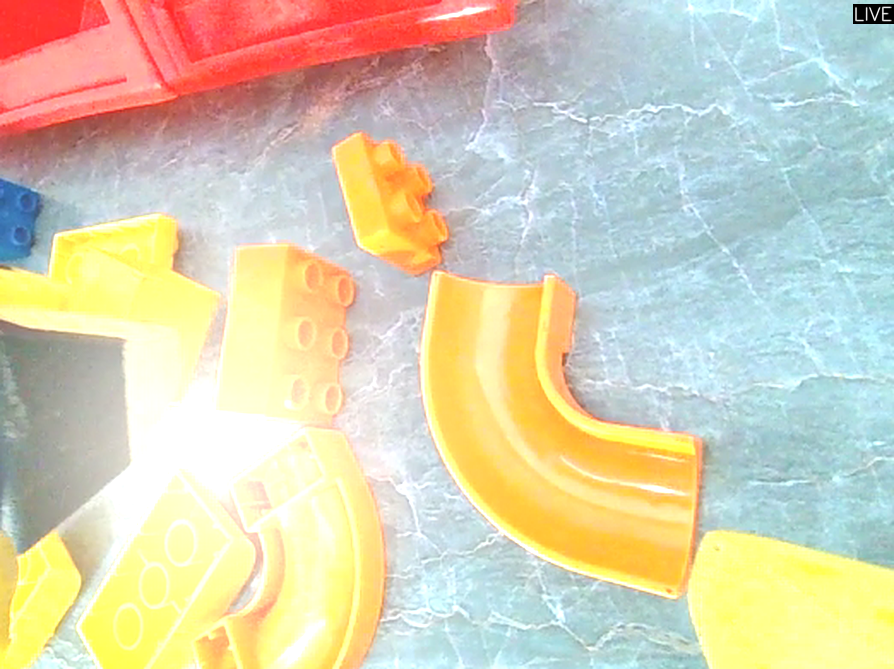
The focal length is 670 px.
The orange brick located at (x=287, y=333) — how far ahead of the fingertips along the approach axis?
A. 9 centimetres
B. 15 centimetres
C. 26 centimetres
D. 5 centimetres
A
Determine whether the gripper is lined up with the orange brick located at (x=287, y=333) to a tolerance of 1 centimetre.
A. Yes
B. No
B
